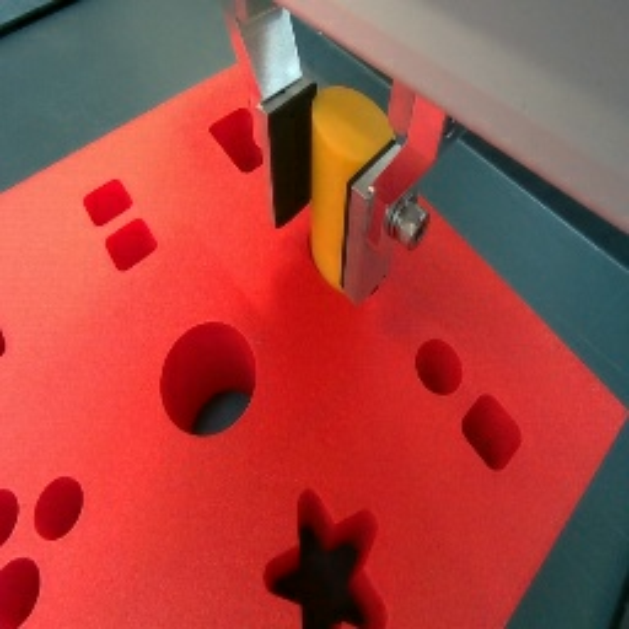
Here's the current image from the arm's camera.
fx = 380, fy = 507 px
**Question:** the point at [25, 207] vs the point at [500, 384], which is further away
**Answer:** point at [25, 207]

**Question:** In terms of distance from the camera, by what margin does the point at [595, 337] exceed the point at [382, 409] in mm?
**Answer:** 72

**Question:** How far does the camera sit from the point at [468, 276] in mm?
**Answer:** 168

